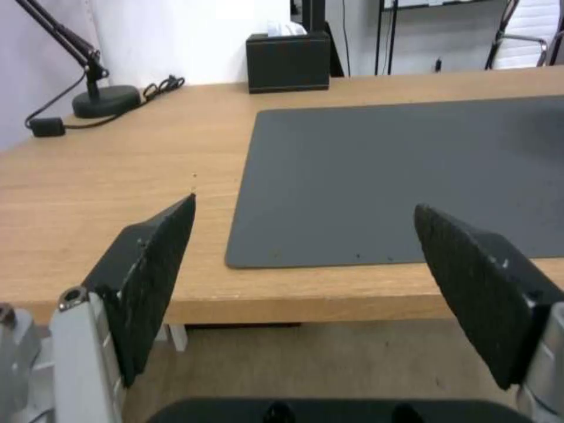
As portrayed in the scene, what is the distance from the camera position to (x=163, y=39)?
0.79 m

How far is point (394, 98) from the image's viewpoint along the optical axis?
0.62m

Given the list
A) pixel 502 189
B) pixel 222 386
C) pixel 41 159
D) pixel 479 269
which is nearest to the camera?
pixel 479 269

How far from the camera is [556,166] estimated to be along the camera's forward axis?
36.7cm

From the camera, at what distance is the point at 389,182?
14.02 inches

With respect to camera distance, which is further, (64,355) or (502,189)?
(502,189)

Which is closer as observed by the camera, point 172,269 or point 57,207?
point 172,269

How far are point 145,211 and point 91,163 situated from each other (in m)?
0.19

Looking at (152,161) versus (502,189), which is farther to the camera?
(152,161)

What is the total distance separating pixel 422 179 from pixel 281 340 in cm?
95.3

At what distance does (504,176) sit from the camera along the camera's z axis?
0.35m

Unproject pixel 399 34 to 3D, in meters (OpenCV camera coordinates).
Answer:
(1.161, -1.296, 2.786)

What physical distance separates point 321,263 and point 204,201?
0.16 m

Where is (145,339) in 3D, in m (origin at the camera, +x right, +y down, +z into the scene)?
(-0.042, 0.030, 0.088)

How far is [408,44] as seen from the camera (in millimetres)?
2855

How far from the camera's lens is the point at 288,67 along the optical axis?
2.268 ft

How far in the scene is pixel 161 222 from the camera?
10.1 centimetres

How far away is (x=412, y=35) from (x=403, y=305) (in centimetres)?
315.6

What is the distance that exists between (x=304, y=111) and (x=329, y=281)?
38.6 centimetres

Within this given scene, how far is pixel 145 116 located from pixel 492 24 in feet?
11.24

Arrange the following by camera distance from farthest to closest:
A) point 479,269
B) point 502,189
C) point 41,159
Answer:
point 41,159, point 502,189, point 479,269

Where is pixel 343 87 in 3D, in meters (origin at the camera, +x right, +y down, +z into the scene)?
(0.156, -0.232, 0.719)

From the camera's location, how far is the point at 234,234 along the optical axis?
298 mm
